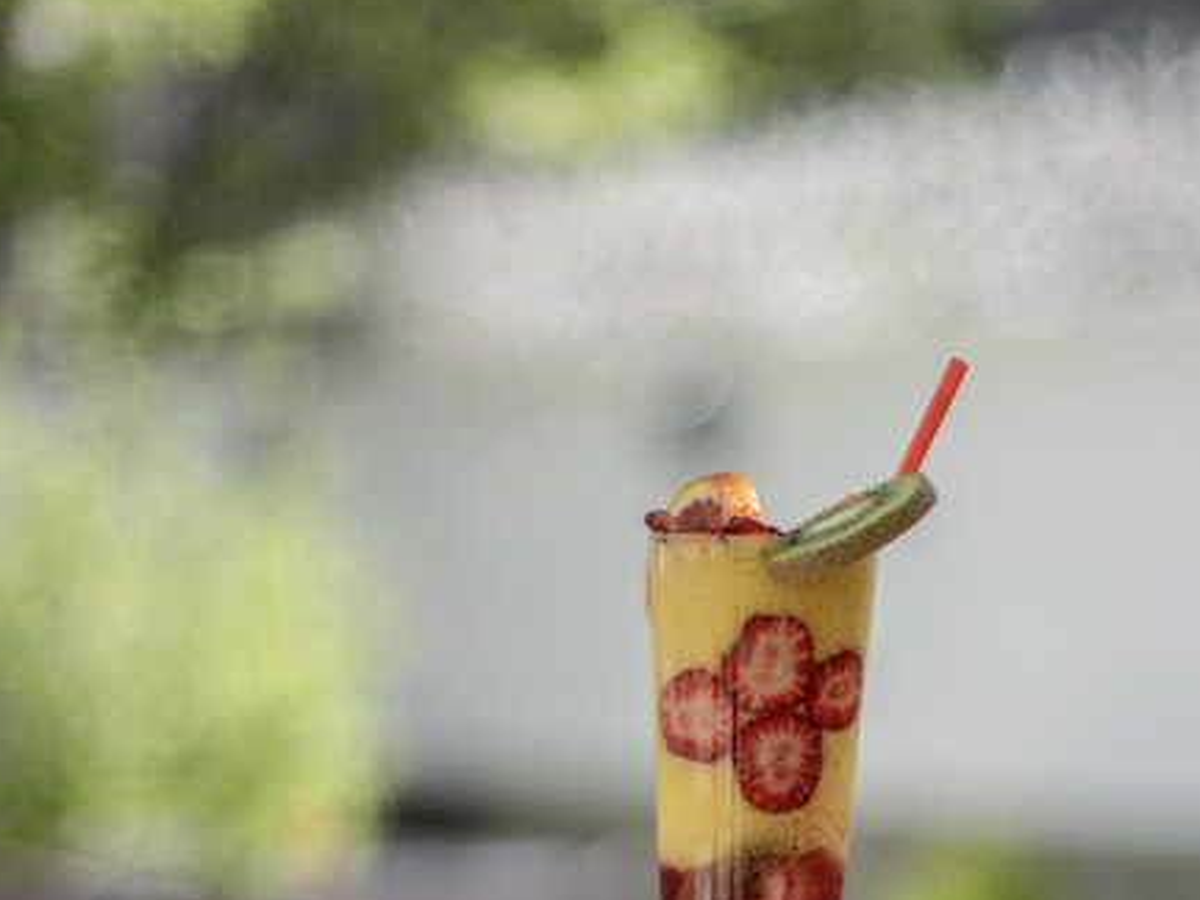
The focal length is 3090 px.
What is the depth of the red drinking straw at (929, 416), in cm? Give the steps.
Opposite edges: (960, 356), (903, 476)
Physical size ≈ 7.0 cm
Size in the image = sqrt((960 - 903)^2 + (476 - 356)^2) = 133 px
Distance from the camera = focal length * physical size / size in the image = 3090 * 7.0 / 133 = 162.6 cm
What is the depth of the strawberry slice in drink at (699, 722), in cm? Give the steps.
Opposite edges: (696, 667), (697, 763)
Physical size ≈ 4.7 cm
Size in the image = sqrt((697 - 696)^2 + (763 - 667)^2) = 96 px
Distance from the camera = focal length * physical size / size in the image = 3090 * 4.7 / 96 = 151.3 cm
